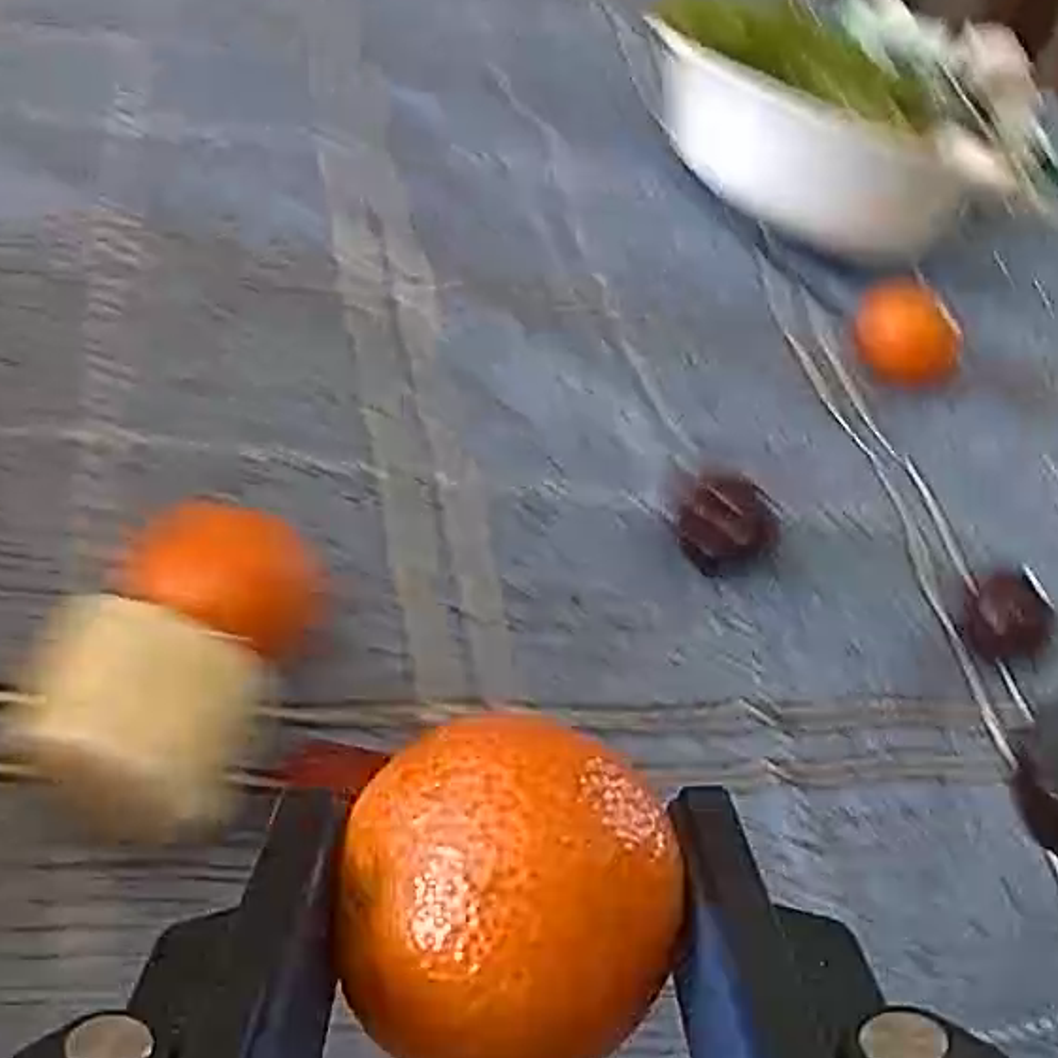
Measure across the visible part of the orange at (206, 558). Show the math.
Actual span: about 3.7 cm
Edge pixels: (142, 530), (318, 608)
Span in the image = sqrt((318 - 142)^2 + (608 - 530)^2) = 193 px
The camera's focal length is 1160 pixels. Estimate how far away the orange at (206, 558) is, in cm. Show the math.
Distance from the camera = focal length * actual span / span in the image = 1160 * 3.7 / 193 = 22.2 cm
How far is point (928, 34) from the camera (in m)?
0.51
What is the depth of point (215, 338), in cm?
29.2
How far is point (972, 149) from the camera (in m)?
0.44
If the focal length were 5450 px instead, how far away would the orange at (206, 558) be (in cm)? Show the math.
Distance from the camera = focal length * actual span / span in the image = 5450 * 3.7 / 193 = 104.5 cm
